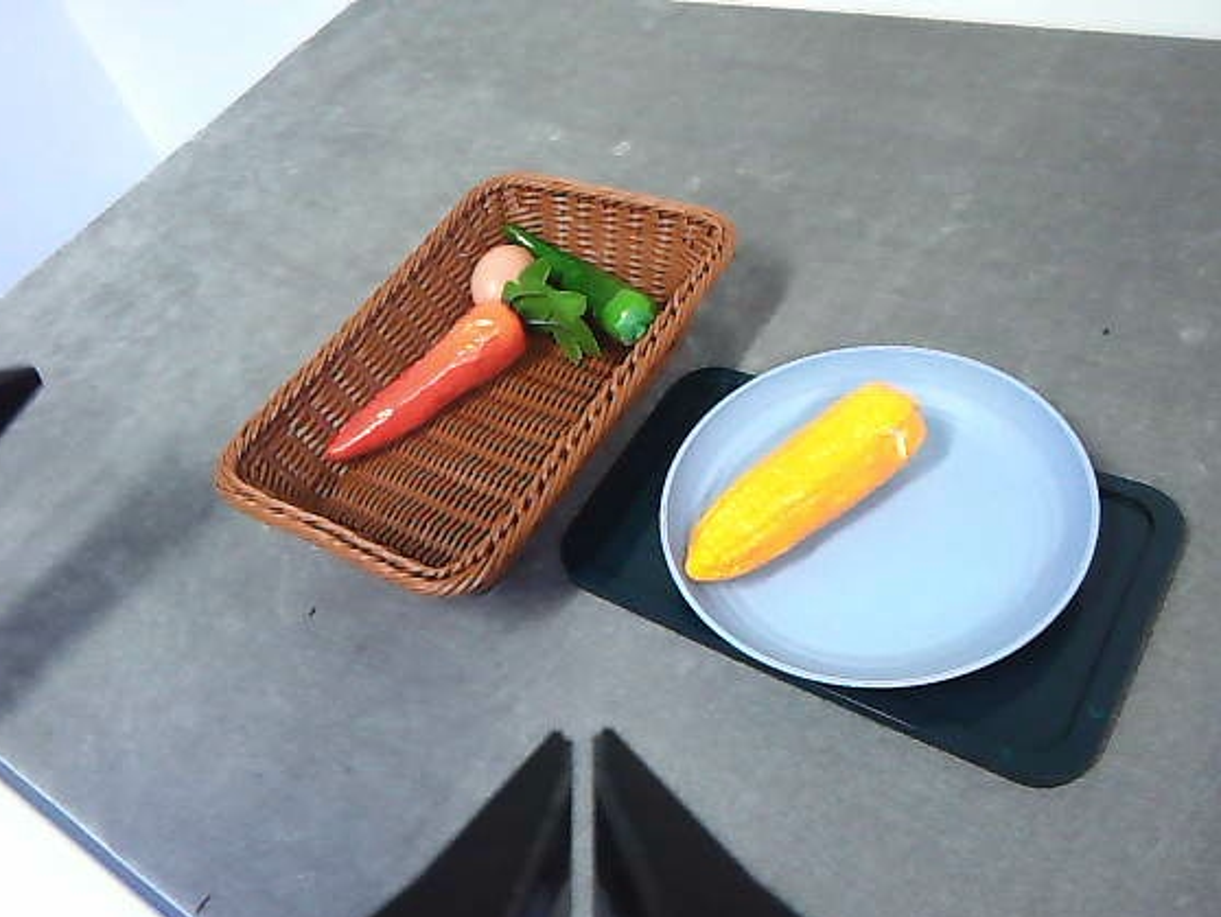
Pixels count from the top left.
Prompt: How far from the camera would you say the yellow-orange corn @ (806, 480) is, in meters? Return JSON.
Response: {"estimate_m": 0.461}

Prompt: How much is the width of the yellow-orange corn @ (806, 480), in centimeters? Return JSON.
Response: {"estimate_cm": 4.4}

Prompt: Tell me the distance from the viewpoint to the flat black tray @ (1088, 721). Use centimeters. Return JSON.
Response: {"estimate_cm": 40.5}

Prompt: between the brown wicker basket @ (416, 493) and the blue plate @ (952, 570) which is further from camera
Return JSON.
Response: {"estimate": "brown wicker basket"}

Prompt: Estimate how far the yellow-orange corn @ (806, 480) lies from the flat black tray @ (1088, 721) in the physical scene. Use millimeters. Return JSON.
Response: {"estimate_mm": 154}

